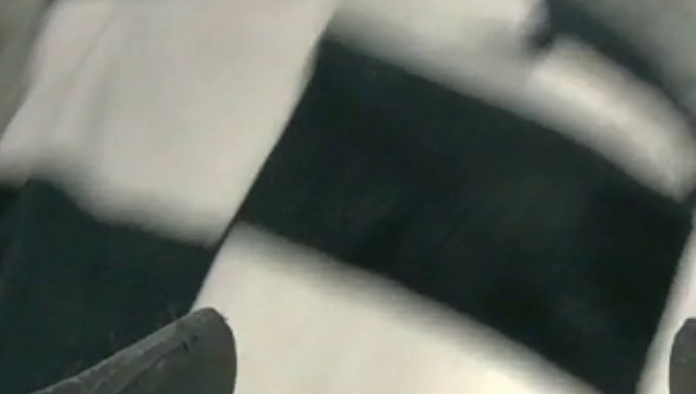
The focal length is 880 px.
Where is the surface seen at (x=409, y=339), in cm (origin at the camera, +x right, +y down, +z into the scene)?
(2.1, 4.7, 28.6)

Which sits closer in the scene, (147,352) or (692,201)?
(147,352)

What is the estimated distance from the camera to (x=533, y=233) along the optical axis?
1.013 ft

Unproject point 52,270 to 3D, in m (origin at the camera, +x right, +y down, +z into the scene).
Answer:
(-0.091, 0.023, 0.293)

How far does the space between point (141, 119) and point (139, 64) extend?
0.106 ft

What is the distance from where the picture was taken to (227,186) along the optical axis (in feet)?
1.035

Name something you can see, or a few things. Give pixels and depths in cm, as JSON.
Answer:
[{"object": "blurred pillowcase", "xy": [482, 199], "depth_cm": 31.4}]

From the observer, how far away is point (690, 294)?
31.6 centimetres

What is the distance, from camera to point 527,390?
284mm

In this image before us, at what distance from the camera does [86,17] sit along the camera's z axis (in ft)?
1.276

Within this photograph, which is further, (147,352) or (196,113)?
(196,113)

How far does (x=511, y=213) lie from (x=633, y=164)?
5.8 centimetres

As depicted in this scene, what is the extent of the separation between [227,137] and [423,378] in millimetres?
114

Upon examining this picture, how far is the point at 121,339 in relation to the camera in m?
0.283

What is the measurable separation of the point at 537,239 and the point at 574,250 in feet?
0.046

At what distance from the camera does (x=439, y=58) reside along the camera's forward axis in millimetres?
346

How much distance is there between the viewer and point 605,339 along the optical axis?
0.299 m

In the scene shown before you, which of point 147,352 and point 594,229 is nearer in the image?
point 147,352
